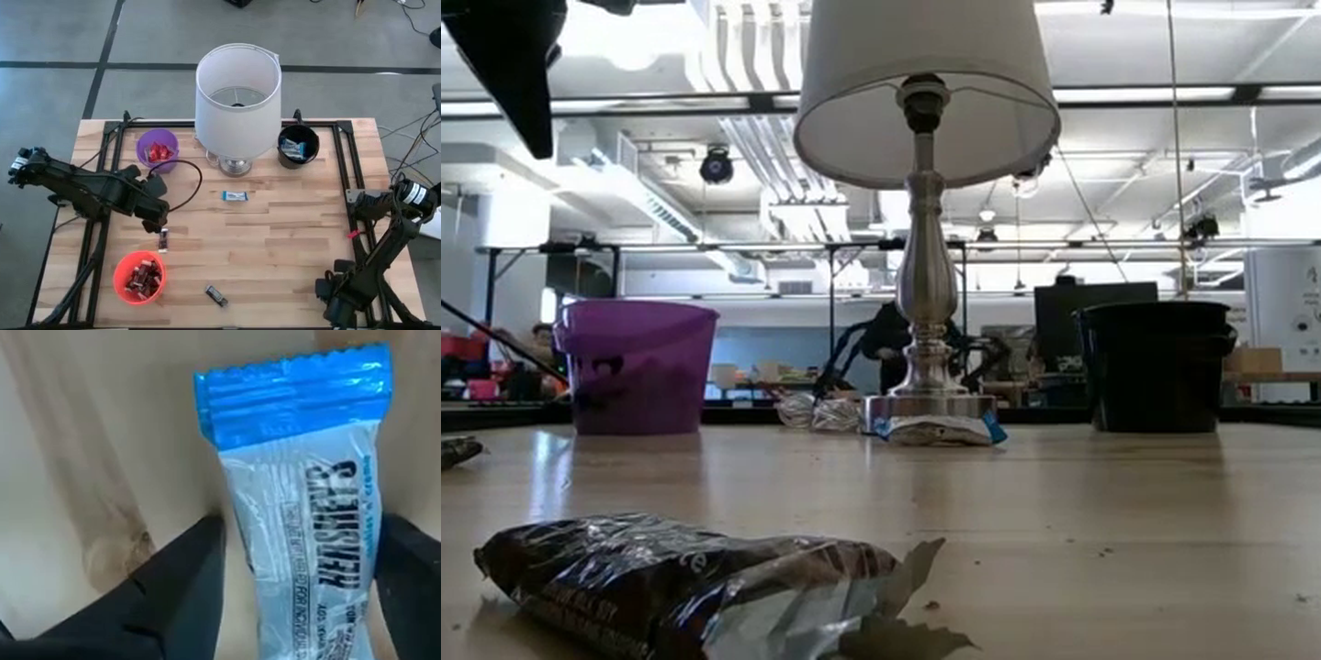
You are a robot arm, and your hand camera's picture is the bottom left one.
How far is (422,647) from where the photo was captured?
8.1cm

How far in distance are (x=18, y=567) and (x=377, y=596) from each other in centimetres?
8.5

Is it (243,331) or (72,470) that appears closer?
(243,331)

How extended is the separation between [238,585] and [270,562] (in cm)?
3.0

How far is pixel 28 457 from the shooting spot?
0.319ft

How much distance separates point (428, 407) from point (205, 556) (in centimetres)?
4.7

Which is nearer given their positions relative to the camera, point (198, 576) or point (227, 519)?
point (198, 576)

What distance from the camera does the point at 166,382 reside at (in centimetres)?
8.3

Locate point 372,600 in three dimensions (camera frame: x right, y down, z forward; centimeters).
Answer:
(3.7, 2.5, 11.4)

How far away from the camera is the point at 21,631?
0.444ft

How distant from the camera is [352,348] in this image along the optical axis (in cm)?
7.1

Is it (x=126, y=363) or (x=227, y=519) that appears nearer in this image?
(x=126, y=363)

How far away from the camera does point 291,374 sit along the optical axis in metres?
0.072

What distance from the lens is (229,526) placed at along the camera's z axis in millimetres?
106

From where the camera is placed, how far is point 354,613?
0.098 metres

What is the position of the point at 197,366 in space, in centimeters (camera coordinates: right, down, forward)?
(-0.4, -2.2, 8.0)

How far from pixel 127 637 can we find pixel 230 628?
0.238ft

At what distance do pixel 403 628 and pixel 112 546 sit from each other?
0.207ft

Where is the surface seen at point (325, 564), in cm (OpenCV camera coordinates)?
(2.0, 1.3, 9.0)

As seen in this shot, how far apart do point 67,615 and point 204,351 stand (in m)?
0.082

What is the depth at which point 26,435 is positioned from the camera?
0.094 m
